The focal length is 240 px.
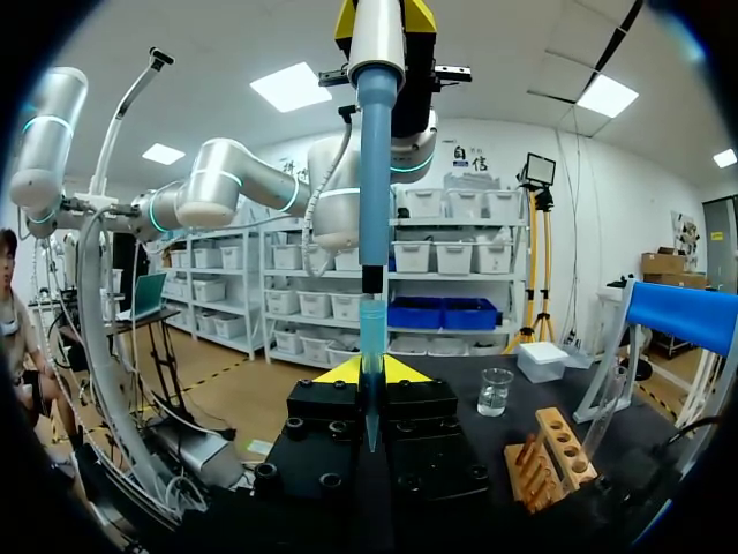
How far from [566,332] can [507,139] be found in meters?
2.19

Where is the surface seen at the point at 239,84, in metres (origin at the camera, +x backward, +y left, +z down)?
(-1.501, 1.250, -1.710)

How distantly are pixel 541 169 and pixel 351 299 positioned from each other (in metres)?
1.82

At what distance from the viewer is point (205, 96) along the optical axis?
1500mm

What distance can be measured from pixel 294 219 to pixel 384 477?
2.14m

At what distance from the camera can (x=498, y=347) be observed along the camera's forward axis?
1.90 meters

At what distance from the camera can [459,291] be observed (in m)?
2.29

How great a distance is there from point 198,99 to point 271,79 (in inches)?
35.29

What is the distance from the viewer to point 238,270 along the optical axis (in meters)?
2.24

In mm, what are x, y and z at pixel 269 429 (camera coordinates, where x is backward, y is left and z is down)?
(-1192, 665, 1017)

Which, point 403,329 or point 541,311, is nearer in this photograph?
point 403,329

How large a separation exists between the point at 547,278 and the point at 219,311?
12.347 ft

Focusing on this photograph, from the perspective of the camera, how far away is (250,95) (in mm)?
1710

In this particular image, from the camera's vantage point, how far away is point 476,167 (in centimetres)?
218.4

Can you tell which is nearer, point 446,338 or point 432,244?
point 432,244

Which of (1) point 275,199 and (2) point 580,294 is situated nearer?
(1) point 275,199

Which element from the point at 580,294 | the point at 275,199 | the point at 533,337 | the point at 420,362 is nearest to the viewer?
the point at 275,199

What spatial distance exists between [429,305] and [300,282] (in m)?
1.41

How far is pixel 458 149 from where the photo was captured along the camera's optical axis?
7.293 ft

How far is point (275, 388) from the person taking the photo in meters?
1.73

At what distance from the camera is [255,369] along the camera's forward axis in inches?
79.51

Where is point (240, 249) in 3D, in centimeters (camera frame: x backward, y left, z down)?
(-228.5, 140.7, -20.6)

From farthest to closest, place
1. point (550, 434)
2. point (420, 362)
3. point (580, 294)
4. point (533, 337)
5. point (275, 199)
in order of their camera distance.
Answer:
point (580, 294) > point (533, 337) > point (420, 362) > point (275, 199) > point (550, 434)
